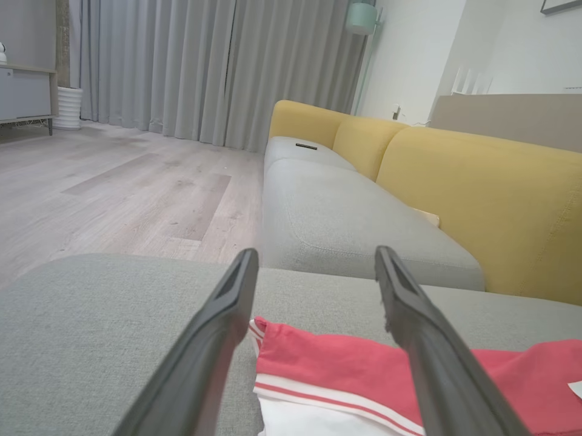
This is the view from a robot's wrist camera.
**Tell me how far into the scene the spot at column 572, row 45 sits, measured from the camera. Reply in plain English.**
Estimated at 1.194 m.

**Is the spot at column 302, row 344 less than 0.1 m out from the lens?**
No

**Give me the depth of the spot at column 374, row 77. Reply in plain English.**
Approximately 3.057 m.

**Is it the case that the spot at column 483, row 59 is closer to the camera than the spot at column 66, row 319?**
No

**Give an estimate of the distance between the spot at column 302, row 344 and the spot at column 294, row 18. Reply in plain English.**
Roughly 3.927 m.

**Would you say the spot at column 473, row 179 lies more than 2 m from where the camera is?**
No

